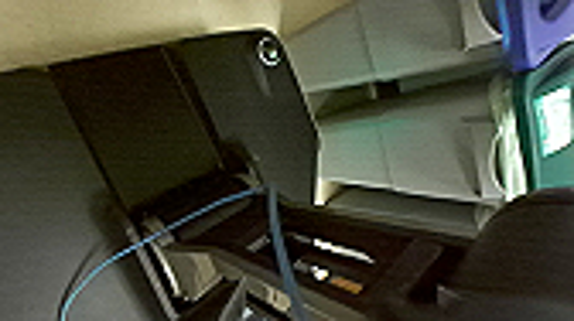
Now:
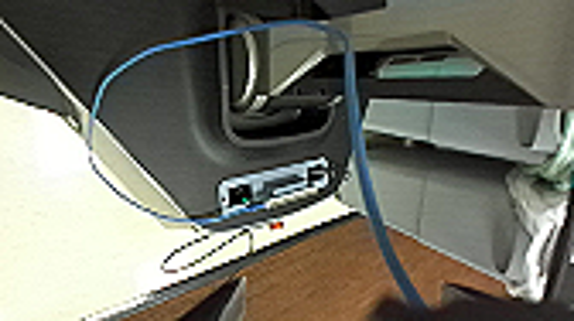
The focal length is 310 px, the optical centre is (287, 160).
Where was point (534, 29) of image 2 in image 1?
out of view
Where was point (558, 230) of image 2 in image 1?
hidden
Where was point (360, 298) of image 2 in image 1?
out of view
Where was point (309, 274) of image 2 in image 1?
out of view
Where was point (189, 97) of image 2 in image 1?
[131, 301]
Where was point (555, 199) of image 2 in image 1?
hidden
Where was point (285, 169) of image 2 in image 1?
hidden
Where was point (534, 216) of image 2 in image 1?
hidden
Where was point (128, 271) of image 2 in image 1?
out of view
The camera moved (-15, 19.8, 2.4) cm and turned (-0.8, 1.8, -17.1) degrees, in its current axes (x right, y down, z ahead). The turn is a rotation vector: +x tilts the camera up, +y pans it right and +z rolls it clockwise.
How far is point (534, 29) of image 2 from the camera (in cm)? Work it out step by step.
In image 1: out of view, so can't triangulate
Depth ≈ 17.4 cm
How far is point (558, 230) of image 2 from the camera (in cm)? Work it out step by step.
In image 1: hidden, so can't triangulate
Depth ≈ 63.8 cm
